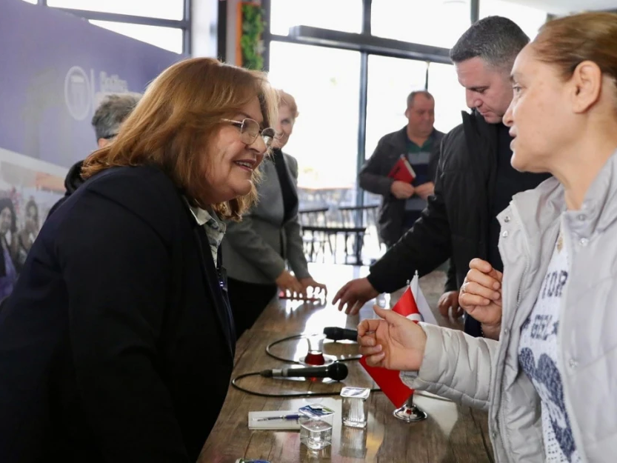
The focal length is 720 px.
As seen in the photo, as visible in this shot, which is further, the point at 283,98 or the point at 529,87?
the point at 283,98

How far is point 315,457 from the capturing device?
1.43 m

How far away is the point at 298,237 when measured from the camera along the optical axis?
3529 mm

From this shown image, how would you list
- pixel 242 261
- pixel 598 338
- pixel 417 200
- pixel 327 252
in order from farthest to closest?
pixel 327 252, pixel 417 200, pixel 242 261, pixel 598 338

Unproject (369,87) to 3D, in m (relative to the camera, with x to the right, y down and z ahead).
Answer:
(0.72, -1.69, 8.46)

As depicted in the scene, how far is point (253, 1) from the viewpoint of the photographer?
7050 mm

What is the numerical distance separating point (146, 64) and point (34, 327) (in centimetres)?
306

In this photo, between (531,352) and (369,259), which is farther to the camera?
(369,259)

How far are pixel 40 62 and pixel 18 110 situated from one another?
0.27 meters

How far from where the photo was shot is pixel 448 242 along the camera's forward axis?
106 inches

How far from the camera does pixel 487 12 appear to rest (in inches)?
353

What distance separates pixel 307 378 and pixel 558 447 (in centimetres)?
85

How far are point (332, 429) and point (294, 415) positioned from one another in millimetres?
121

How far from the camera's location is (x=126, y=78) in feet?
12.6

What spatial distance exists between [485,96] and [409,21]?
21.5 ft

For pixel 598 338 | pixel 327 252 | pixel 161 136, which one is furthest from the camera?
pixel 327 252

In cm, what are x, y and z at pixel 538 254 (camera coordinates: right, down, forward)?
(41, 4, 129)

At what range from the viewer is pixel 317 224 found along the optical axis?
796 cm

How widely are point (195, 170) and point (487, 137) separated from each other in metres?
1.27

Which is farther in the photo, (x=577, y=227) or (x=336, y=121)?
(x=336, y=121)

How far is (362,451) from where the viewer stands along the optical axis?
147 centimetres

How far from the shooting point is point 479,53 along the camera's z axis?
231 centimetres

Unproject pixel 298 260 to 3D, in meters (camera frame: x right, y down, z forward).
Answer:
(-0.05, 0.14, 3.40)
